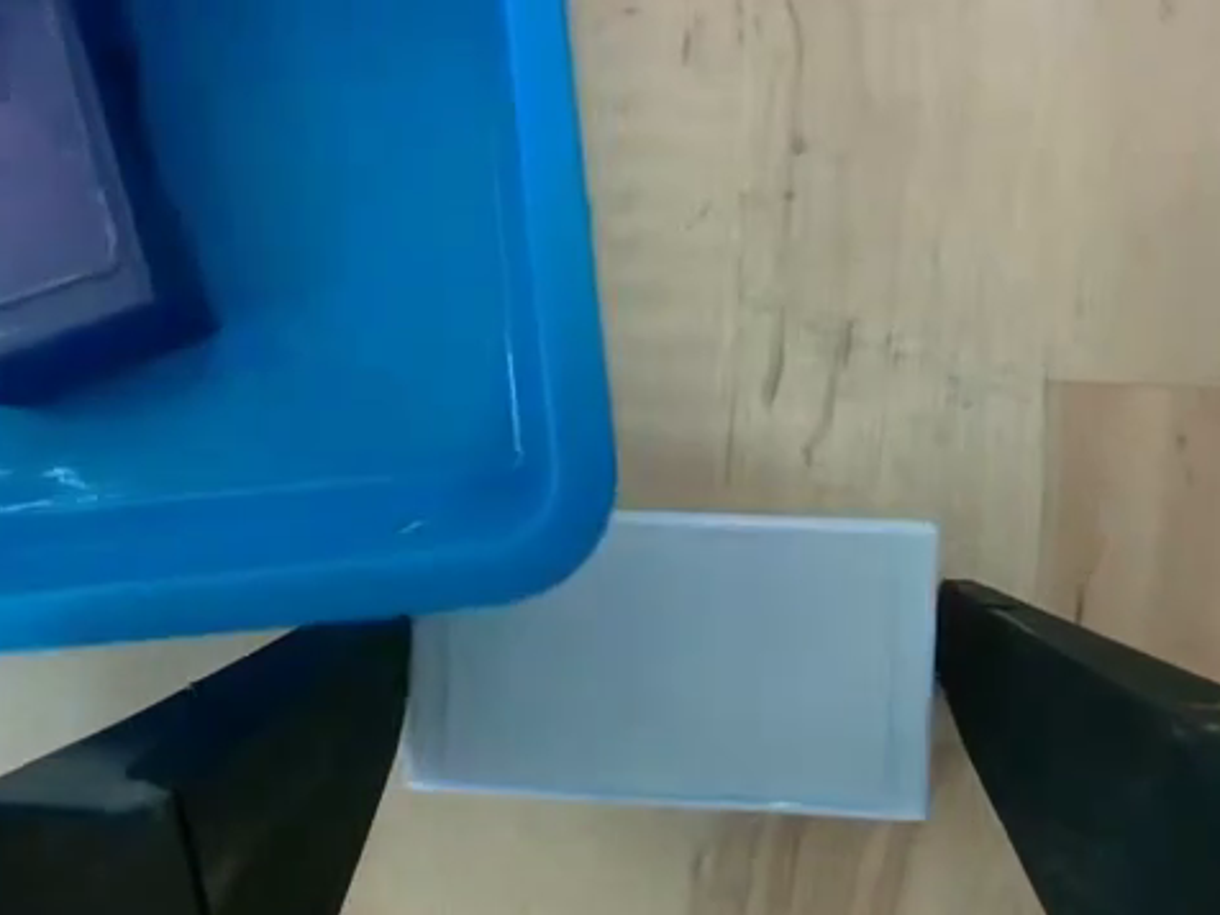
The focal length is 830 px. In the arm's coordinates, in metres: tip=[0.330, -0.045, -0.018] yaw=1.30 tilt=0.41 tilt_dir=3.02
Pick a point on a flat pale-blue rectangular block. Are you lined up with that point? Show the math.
Flat pale-blue rectangular block: at (667, 667)
Spot straight below the gripper: (681, 613)
Offset right in the image ≈ -0.002 m
Offset up in the image ≈ -0.006 m
Image right, in the arm's axes = (cos(yaw), sin(yaw)) = (cos(1.30), sin(1.30)) = (0.267, 0.964)
Image up, in the arm's axes = (-sin(yaw), cos(yaw)) = (-0.964, 0.267)
Move = offset right * image right + offset up * image up = -0.002 * (0.267, 0.964) + (-0.006) * (-0.964, 0.267) = (0.005, -0.004) m
Target = tip + move = (0.330, -0.045) + (0.005, -0.004) = (0.335, -0.049) m
Distance to move = sqrt(0.005^2 + (-0.004)^2) = 0.006 m
Lined up (within 0.02 m)? 0.006 < 0.02, so yes
